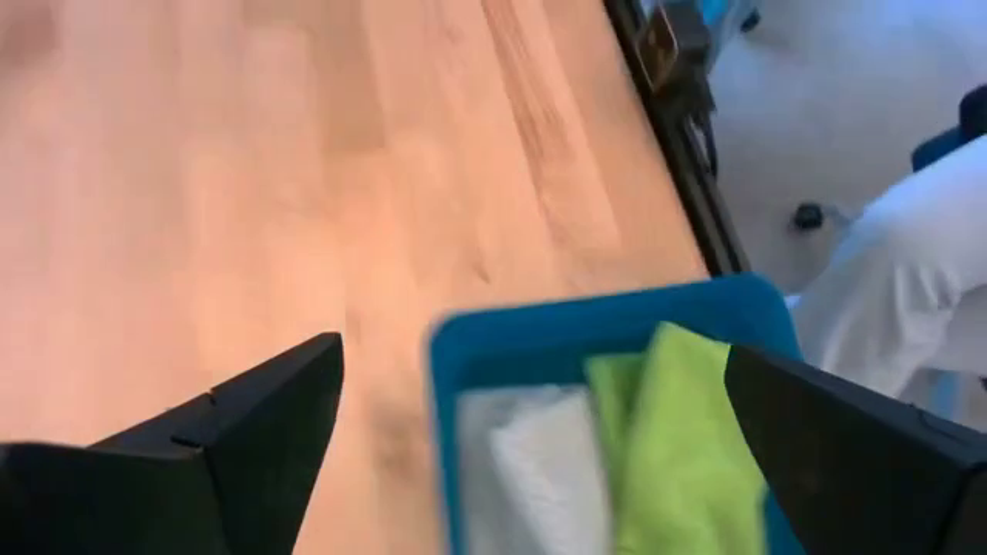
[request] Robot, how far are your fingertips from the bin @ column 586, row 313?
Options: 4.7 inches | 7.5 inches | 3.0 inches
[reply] 7.5 inches
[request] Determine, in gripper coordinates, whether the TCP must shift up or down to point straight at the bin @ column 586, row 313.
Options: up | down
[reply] down
